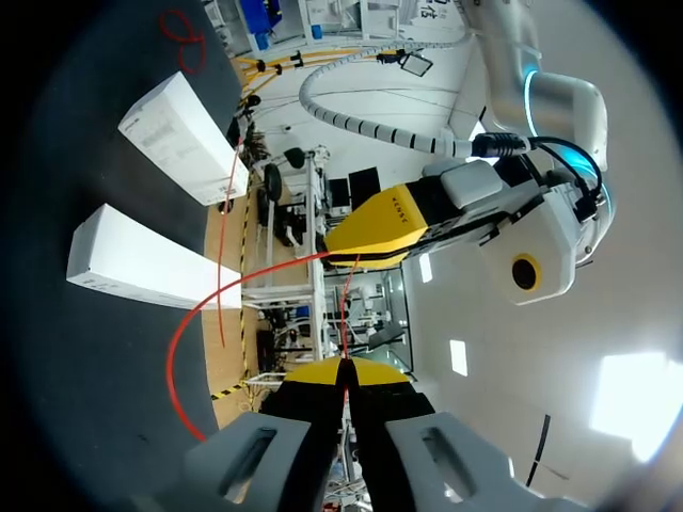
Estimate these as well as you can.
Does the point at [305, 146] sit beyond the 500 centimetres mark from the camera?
no
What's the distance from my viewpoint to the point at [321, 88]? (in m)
Estimated at 1.935 metres.
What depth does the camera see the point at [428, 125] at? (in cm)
Approximately 265.0 centimetres.
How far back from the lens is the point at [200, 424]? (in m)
Maybe 0.263 metres.
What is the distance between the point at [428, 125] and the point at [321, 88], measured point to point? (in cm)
~161.2 centimetres
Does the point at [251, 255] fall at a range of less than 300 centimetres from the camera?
yes
